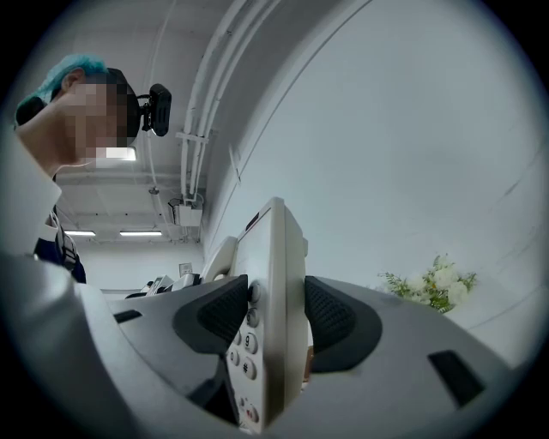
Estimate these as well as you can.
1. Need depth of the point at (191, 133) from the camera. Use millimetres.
~1302 mm.
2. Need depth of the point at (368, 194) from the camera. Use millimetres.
~375 mm.
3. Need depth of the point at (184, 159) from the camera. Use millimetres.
~1551 mm.
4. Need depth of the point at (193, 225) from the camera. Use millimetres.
~3295 mm.
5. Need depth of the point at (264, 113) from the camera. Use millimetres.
~925 mm.
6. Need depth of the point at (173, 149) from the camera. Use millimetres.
~1982 mm.
